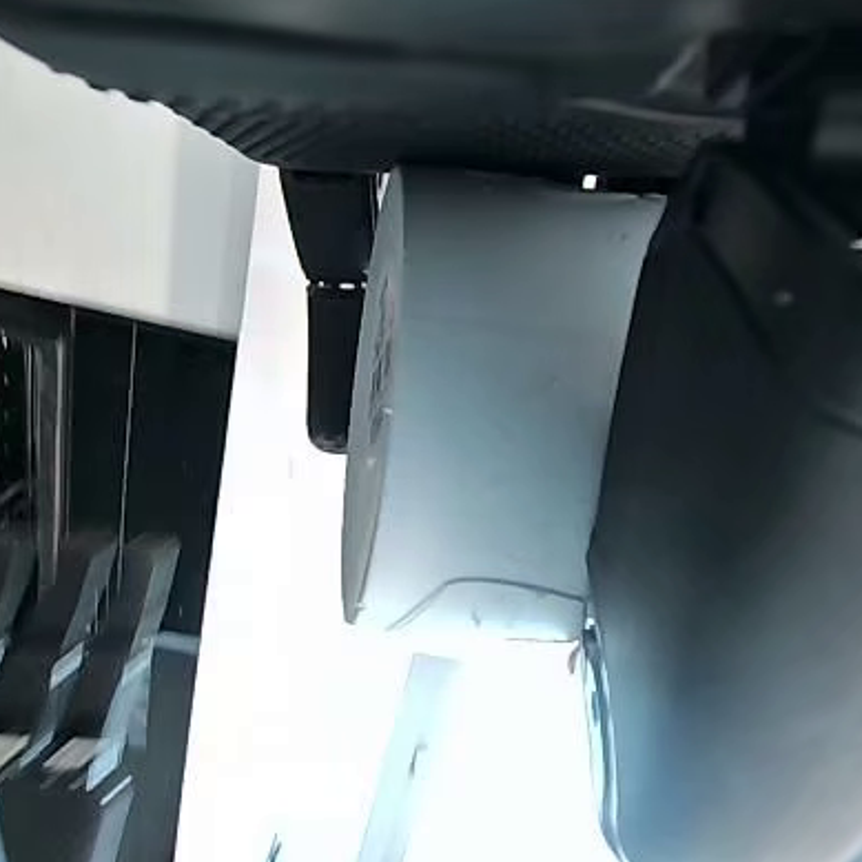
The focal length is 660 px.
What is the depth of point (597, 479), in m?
0.07
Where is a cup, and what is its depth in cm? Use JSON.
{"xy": [488, 406], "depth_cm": 7.0}
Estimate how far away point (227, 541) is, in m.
0.39
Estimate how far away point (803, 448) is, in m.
0.04
